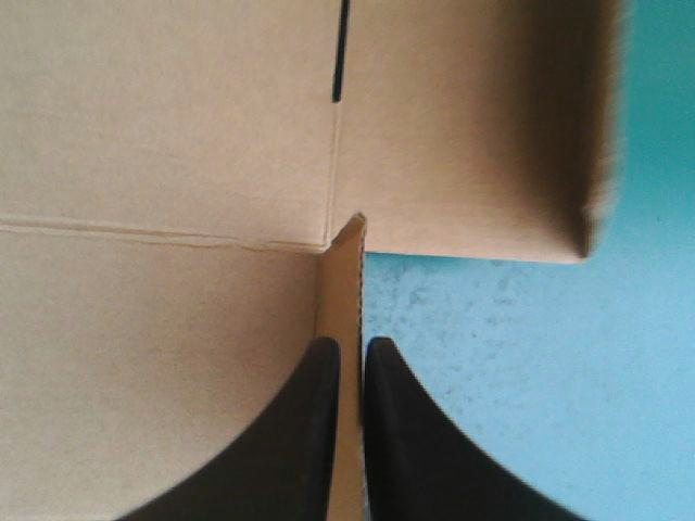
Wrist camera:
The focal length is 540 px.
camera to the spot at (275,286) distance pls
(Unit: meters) I'd estimate 0.223 meters.
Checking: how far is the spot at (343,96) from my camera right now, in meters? Approximately 0.236 meters.
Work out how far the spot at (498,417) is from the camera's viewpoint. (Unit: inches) Around 9.8 inches.
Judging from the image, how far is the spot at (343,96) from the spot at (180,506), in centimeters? Estimated: 19.9 centimeters.
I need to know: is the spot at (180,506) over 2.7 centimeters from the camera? Yes.
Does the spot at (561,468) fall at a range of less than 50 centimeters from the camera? Yes.
